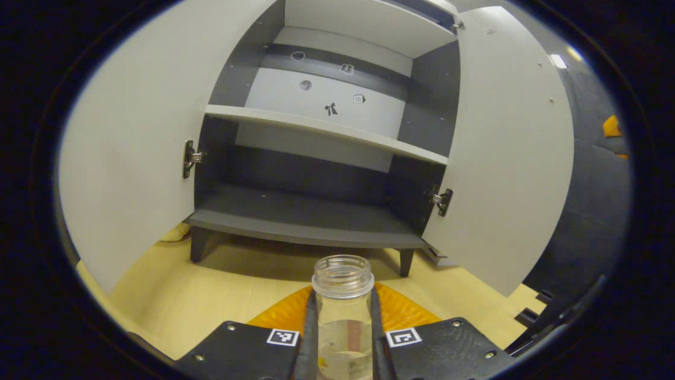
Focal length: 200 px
Find the cabinet. Give the pixel, then the depth in cm. Answer: 318,222, 39.8 centimetres
How much distance separates the camera from pixel 276,197? Answer: 48.3 centimetres
What depth does the camera see the bottle at? Answer: 8.2 centimetres
Is pixel 341,330 more in the foreground than pixel 245,101? Answer yes or no. Answer: yes
